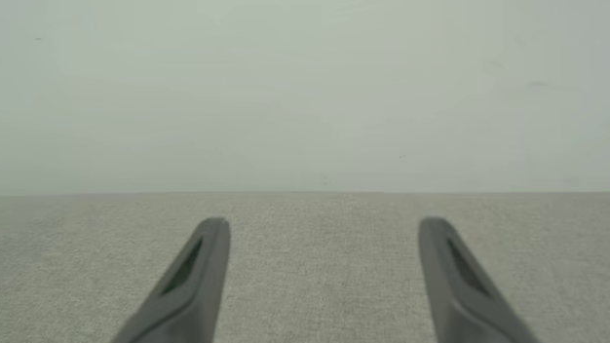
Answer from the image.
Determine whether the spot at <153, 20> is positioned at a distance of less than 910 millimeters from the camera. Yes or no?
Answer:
yes
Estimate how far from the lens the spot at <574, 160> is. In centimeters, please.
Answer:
59.2 centimeters
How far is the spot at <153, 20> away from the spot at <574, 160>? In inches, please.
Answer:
22.2 inches
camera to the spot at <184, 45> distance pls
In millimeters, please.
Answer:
630 millimeters
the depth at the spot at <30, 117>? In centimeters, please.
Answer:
71.4 centimeters
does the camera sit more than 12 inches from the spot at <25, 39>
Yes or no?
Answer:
yes
